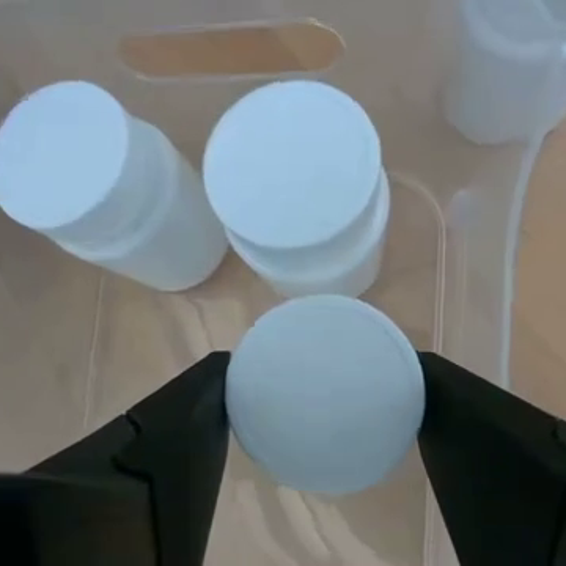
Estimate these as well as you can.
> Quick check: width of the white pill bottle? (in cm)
3.6
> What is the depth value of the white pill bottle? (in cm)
9.3
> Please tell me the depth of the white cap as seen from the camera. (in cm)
9.5
